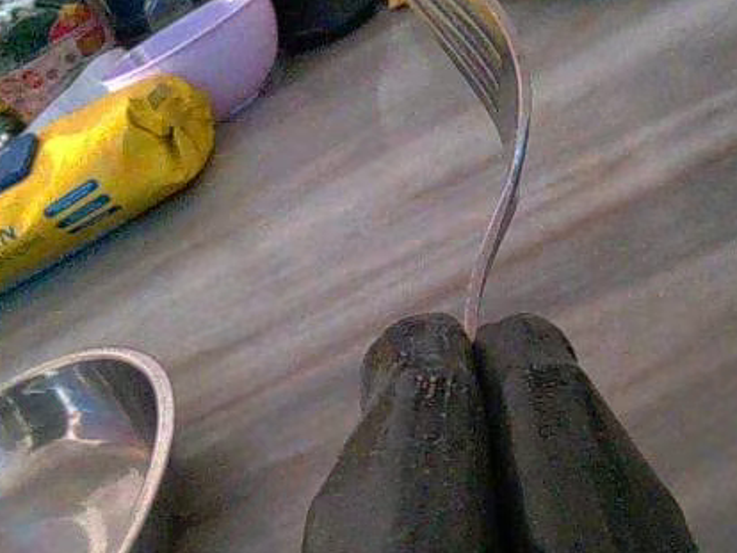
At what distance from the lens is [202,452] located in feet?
0.72

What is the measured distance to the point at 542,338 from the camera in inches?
3.59

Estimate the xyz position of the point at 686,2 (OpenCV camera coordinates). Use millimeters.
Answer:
(135, -116, 307)

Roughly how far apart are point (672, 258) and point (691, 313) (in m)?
0.02

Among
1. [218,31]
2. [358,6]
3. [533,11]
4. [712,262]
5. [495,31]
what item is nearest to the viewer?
[495,31]

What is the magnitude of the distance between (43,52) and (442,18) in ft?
1.68

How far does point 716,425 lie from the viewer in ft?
0.47

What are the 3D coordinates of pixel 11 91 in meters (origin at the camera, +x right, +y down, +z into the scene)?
(-0.271, -0.140, 0.570)

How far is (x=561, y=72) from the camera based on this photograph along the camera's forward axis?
31.4 cm

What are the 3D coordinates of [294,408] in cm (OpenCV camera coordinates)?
(-2.2, 3.9, 21.7)

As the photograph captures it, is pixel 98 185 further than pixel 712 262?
Yes

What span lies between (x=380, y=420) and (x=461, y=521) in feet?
0.05

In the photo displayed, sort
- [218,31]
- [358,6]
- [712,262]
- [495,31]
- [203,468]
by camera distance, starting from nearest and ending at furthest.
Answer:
[495,31] → [712,262] → [203,468] → [218,31] → [358,6]

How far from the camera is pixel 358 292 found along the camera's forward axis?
25.2 cm

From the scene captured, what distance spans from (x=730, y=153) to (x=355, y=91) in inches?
10.21

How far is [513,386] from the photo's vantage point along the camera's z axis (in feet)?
0.25

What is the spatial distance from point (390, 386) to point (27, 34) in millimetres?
579

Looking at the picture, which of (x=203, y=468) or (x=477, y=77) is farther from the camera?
(x=203, y=468)

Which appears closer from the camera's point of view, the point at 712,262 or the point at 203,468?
the point at 712,262

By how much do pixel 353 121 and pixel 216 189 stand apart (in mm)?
87

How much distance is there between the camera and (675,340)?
0.544 feet

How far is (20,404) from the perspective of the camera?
25.4 cm

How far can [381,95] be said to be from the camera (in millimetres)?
407
